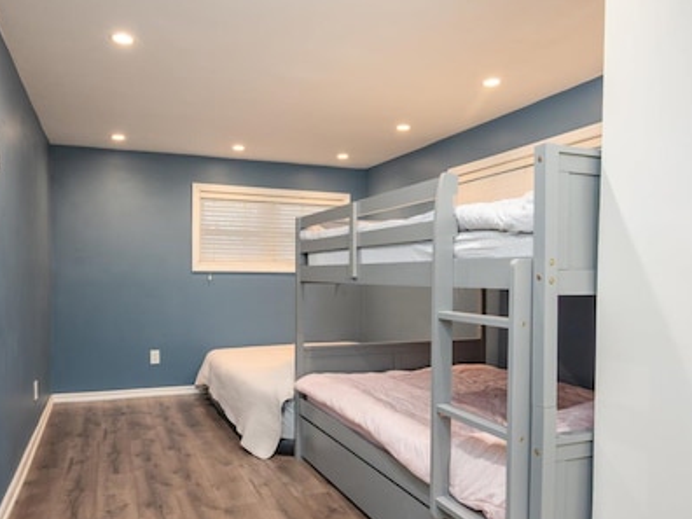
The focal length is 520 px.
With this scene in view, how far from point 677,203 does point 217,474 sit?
2.54 metres

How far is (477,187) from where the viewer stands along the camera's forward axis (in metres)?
3.91

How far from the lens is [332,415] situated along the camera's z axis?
2738 mm

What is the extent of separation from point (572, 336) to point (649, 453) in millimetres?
1953

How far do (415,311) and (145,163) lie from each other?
2.82 m

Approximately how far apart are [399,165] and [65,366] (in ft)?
11.6

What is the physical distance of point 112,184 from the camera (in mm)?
4509

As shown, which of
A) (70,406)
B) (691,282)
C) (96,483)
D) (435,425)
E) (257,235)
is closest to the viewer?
(691,282)

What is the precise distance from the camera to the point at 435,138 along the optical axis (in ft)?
14.5

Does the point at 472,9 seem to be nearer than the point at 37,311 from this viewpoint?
Yes

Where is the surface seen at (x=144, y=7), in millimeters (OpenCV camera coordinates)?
(-854, -1053, 2141)

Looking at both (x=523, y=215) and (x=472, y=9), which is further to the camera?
(x=472, y=9)

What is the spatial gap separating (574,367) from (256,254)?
301 centimetres

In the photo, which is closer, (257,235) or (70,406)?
(70,406)

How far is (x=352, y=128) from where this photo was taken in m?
4.02

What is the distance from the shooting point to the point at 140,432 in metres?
3.53

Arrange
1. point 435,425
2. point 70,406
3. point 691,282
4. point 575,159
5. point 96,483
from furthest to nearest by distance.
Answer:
point 70,406
point 96,483
point 435,425
point 575,159
point 691,282

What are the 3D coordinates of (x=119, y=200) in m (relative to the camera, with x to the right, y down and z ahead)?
(-2.06, -0.53, 4.52)

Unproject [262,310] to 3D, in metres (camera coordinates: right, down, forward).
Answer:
(-0.84, 0.51, 5.04)

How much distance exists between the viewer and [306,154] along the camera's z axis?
488 centimetres

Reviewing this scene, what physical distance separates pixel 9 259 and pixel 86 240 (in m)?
2.05

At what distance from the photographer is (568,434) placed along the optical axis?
1548 millimetres

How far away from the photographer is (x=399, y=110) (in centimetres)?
362
